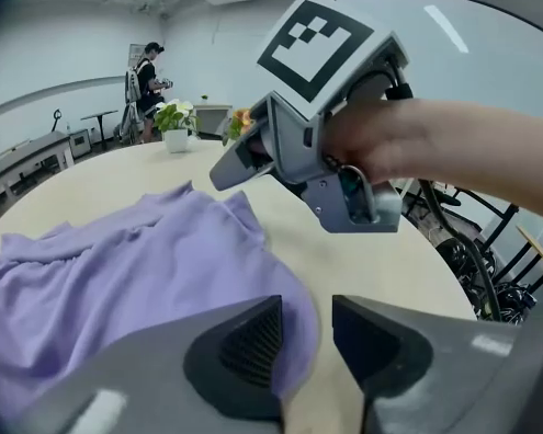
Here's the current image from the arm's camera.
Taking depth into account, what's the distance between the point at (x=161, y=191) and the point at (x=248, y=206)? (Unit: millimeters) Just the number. 187
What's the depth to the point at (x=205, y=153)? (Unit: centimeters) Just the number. 47
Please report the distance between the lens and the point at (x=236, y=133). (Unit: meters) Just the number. 0.35
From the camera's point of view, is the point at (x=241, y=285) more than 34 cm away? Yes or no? no
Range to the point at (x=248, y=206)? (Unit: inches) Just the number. 9
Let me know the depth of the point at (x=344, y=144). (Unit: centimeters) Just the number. 11
